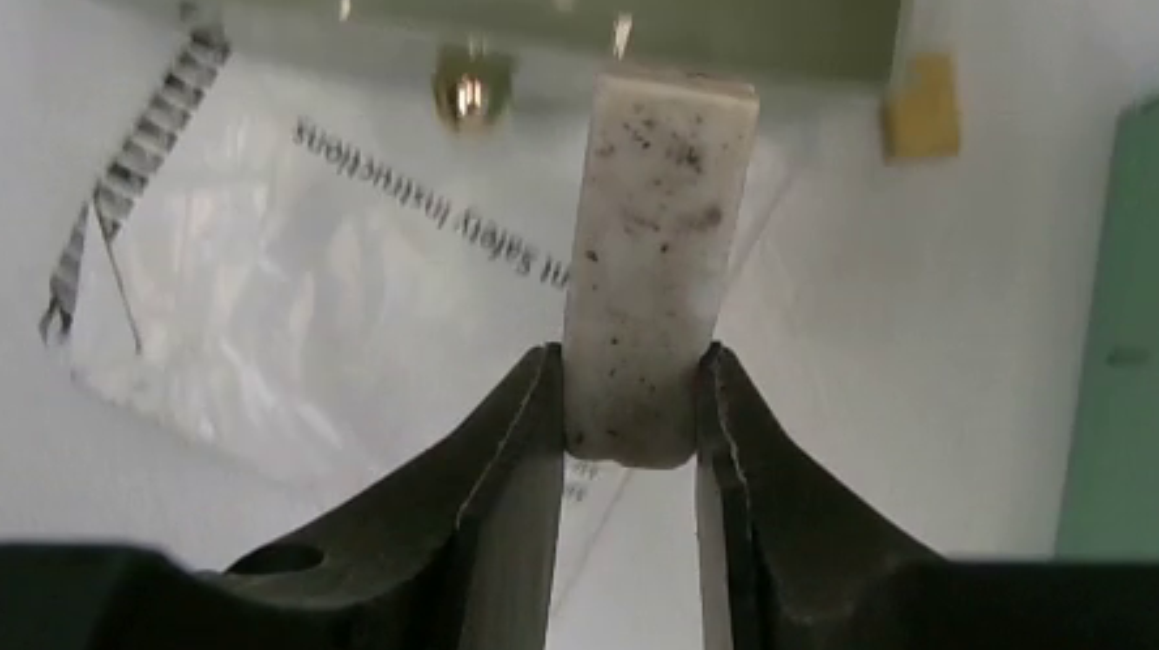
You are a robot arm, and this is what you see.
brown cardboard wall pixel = not found
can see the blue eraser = false
